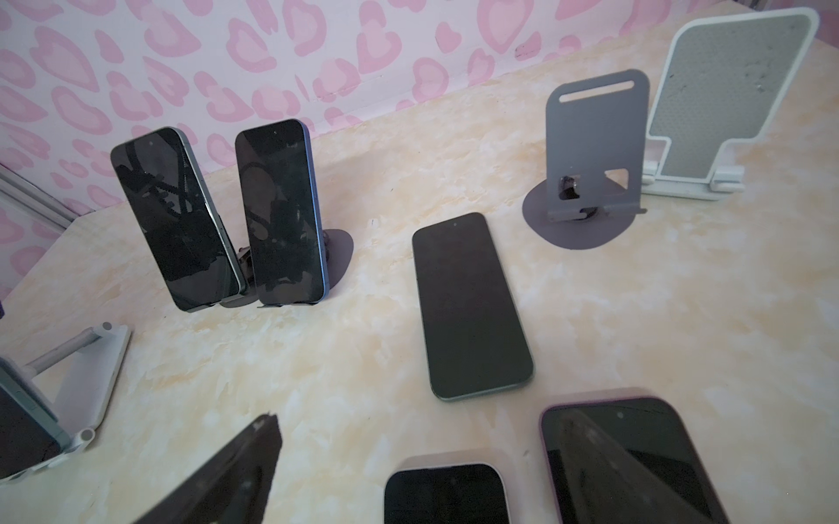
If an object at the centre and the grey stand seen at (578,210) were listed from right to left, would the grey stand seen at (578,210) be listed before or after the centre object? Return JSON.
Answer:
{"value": "before"}
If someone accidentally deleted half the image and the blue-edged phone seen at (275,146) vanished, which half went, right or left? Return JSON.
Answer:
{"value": "left"}
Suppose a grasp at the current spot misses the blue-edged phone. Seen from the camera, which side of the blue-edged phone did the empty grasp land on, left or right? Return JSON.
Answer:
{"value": "right"}
